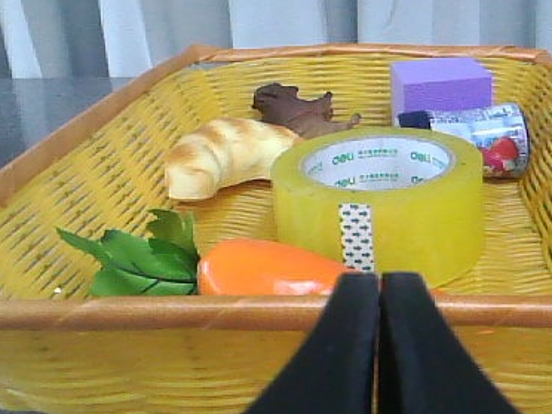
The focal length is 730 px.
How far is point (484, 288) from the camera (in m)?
0.34
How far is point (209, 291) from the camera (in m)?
0.29
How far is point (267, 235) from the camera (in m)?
0.40
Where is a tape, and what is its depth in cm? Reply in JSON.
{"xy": [379, 202], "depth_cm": 32.8}
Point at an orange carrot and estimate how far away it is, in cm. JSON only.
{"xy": [272, 267], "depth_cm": 29.8}
